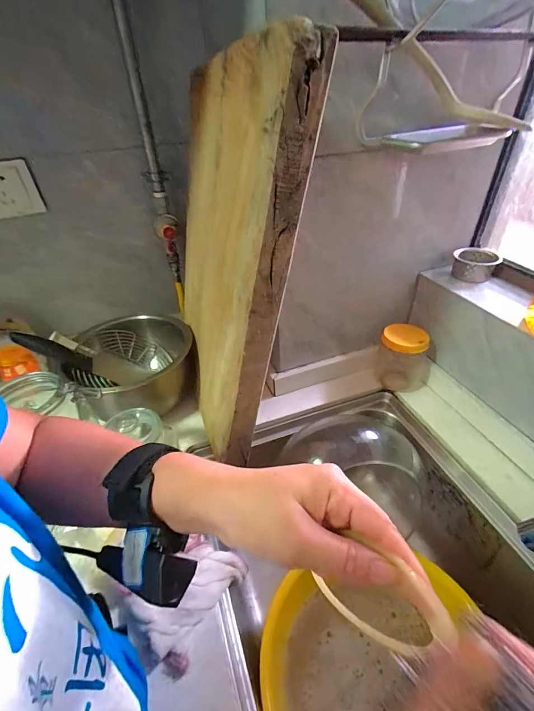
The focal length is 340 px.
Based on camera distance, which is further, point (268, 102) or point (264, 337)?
point (264, 337)

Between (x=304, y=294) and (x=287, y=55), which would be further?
(x=304, y=294)

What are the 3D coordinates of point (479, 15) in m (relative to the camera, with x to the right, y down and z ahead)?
(0.249, -0.399, 0.396)

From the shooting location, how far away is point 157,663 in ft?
1.19

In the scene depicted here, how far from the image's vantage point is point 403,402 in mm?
651

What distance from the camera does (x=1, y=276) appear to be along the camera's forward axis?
695 mm

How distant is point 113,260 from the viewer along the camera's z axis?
29.55 inches

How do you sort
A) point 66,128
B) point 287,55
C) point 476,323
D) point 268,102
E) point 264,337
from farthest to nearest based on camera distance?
point 66,128
point 476,323
point 264,337
point 268,102
point 287,55

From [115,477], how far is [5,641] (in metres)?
0.09

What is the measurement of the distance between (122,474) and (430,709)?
20.3 cm

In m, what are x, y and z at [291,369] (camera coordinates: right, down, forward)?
(0.049, 0.028, 0.666)

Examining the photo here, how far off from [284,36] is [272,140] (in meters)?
0.07

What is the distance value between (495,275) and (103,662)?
717mm

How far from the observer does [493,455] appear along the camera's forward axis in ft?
1.77

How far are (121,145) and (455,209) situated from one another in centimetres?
63.1

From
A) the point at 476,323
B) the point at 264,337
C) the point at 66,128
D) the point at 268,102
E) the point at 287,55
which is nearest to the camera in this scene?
the point at 287,55

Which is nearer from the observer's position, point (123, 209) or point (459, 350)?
point (459, 350)

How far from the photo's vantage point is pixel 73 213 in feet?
2.19

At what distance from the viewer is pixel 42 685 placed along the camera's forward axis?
0.17 meters

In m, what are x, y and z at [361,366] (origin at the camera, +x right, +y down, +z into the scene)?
(0.200, 0.024, 0.714)

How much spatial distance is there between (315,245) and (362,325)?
204 millimetres

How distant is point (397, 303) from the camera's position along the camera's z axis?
67.4 cm

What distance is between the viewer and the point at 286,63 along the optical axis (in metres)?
0.26
